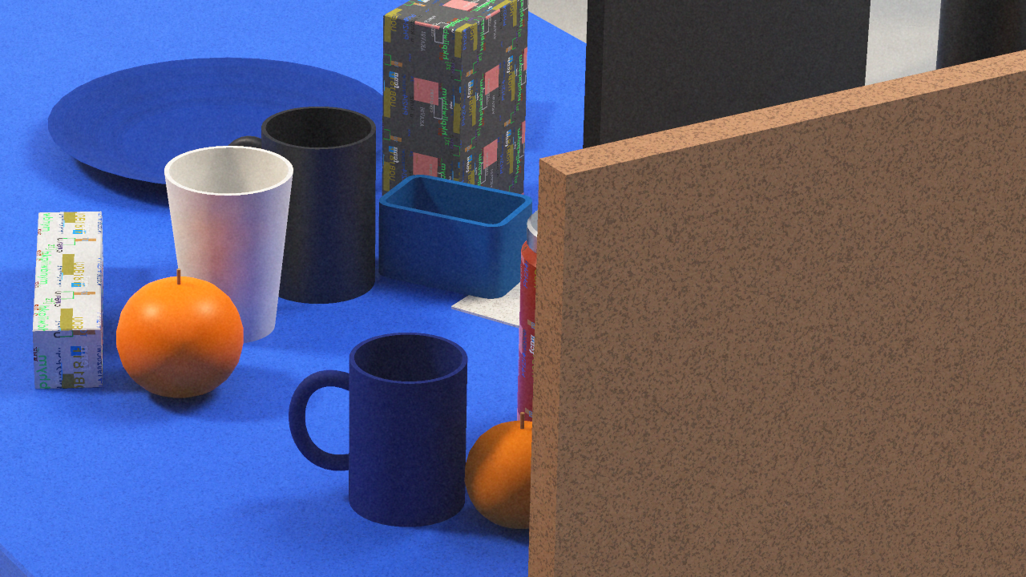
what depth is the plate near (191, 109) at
2.7 m

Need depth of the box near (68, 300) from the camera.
2.3 m

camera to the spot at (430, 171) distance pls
2.5 m

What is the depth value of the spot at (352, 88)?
2.7 m

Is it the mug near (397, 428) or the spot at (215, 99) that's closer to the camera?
the mug near (397, 428)

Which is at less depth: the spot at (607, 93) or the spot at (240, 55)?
the spot at (607, 93)

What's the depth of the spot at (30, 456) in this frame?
2.2 m

